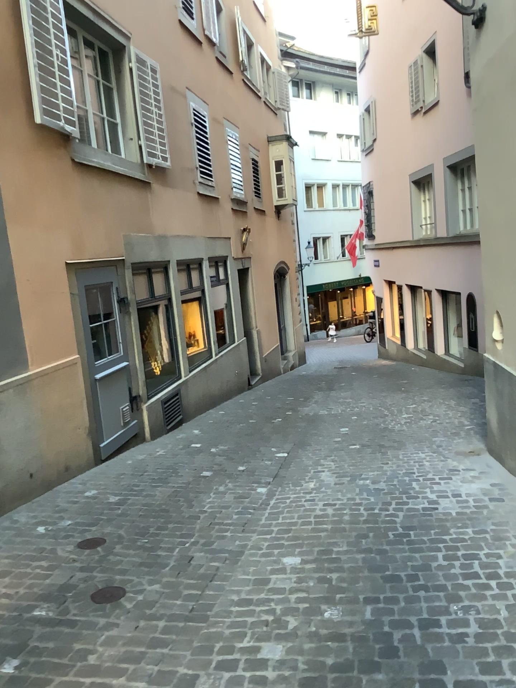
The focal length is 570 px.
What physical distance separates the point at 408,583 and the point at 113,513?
89.7 inches

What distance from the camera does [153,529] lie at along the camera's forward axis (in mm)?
3850

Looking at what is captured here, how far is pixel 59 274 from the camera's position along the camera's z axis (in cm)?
493

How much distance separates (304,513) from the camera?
396cm

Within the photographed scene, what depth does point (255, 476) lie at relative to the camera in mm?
4969

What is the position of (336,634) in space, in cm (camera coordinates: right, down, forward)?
(34, 126, 242)

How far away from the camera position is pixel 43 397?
4.75 meters

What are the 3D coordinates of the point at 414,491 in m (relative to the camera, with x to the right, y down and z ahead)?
(1.14, 1.13, 4.14)

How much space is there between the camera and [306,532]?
142 inches

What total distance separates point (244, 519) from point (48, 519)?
4.70 feet

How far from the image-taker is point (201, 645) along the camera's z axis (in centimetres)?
244

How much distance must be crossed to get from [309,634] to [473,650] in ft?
2.16

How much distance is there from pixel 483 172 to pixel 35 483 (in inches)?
170

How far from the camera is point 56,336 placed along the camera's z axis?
4.92 m

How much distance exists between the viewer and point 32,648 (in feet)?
8.24

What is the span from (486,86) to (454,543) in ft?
10.4

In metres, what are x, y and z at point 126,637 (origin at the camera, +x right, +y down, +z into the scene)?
(-0.58, 1.34, 2.55)
